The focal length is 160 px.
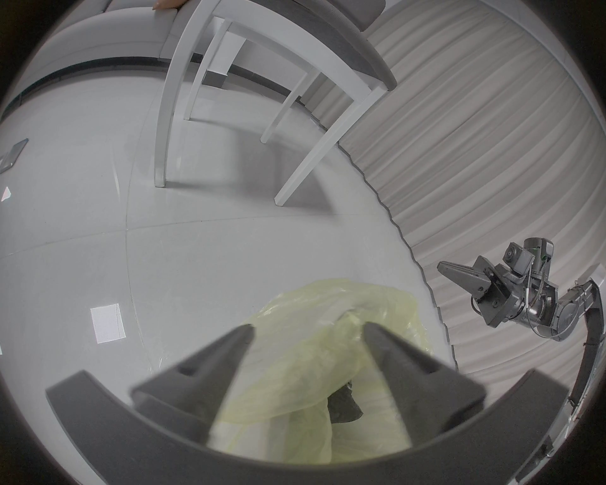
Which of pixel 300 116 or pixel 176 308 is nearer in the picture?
pixel 176 308

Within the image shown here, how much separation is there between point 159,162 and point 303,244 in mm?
415

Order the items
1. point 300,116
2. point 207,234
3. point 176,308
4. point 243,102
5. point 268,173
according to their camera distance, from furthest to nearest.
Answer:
1. point 300,116
2. point 243,102
3. point 268,173
4. point 207,234
5. point 176,308

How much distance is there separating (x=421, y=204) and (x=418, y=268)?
530 mm

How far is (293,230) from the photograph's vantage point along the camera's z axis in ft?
1.61

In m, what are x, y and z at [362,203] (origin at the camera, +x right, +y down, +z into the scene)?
(0.389, -0.257, 1.018)

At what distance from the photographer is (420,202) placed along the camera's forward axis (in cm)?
106.4

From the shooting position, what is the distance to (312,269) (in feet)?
1.50

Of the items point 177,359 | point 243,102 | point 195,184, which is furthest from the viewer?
point 243,102

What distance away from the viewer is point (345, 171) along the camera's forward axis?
1147 millimetres

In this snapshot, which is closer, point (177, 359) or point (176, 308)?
point (177, 359)

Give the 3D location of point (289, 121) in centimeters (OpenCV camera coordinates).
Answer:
(-9.8, -90.4, 105.0)

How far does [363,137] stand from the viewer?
1.32m

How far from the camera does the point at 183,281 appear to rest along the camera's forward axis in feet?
0.82

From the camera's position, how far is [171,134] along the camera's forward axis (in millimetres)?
366

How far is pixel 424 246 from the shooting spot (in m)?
1.11

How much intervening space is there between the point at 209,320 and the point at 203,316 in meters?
0.01

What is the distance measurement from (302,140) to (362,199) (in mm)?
557

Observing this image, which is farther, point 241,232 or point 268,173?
point 268,173

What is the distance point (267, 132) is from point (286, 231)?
46.8 cm

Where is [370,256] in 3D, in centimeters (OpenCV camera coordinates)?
(31.2, 6.5, 72.1)

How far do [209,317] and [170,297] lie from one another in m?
0.08

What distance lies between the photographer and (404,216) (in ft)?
3.89
